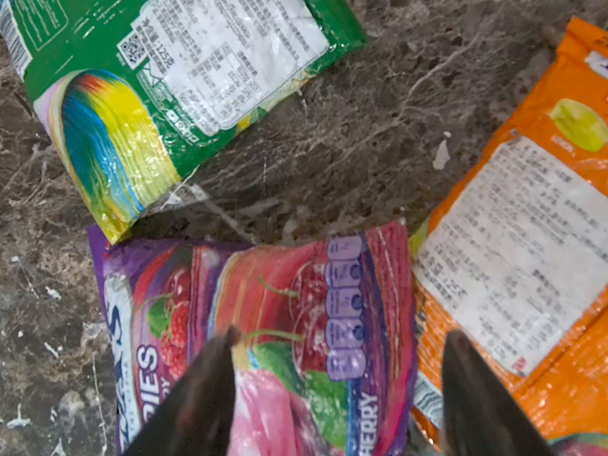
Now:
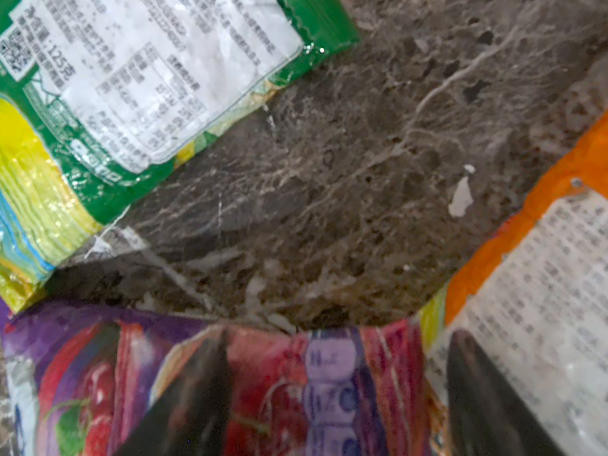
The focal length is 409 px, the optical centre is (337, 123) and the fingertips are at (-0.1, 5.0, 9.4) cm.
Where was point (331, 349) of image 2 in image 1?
[345, 241]
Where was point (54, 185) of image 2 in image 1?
[152, 143]
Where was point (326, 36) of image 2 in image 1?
[345, 37]
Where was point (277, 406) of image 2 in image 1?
[305, 278]
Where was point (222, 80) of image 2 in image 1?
[272, 69]
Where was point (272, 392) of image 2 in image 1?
[302, 269]
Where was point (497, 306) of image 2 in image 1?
[461, 217]
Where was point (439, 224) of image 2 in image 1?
[426, 176]
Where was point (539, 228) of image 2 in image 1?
[489, 163]
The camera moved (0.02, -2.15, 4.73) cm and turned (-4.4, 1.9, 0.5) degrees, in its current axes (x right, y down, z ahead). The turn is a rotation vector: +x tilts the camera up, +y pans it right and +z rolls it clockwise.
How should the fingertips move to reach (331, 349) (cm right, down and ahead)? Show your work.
In image 1: (345, 241)
Lens distortion: small
Corrected for the turn = (345, 241) rotated by (4.4, -1.9, -0.5) degrees = (332, 208)
Shift in y = 208 - 349 = -141 px
Pixels from centre = 208 - 123 = 85 px
Depth = (focal length × move down - pixels from centre × move ahead) / shift = (409 × (-2.15) - 85 × 4.73) / (-141) = (-879.35 - 402.05) / (-141) = -1281.4 / (-141) = 9.1 cm
Right of the camera ≈ -0.2 cm
Down from the camera ≈ 4.7 cm
Offset = (right, down, depth) - fingertips = (-0.2, 4.7, 9.1) - (-0.1, 5.0, 9.4) = (-0.1, -0.3, -0.3) cm
Is that point where the fingertips would close? yes
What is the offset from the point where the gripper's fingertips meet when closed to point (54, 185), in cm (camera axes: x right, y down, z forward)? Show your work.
In image 1: (152, 143)
Lens distortion: small
Corrected for the turn = (152, 143) rotated by (4.4, -1.9, -0.5) degrees = (136, 113)
Shift in x = 136 - 54 = 82 px
Pixels from centre = 136 - 337 = -201 px
Depth = (focal length × move right - pixels from centre × move ahead) / shift = (409 × 0.02 - (-201) × 4.73) / 82 = (8.18 - (-950.73)) / 82 = 958.91 / 82 = 11.7 cm
Right of the camera = (x - centre x) × depth / focal length = (54 - 337) × 11.7 / 409 = -8.1 cm
Down from the camera = (y - centre y) × depth / focal length = (185 - 123) × 11.7 / 409 = 1.8 cm
Offset = (right, down, depth) - fingertips = (-8.1, 1.8, 11.7) - (-0.1, 5.0, 9.4) = (-8.0, -3.2, 2.3) cm
Is that point where the fingertips would close? no
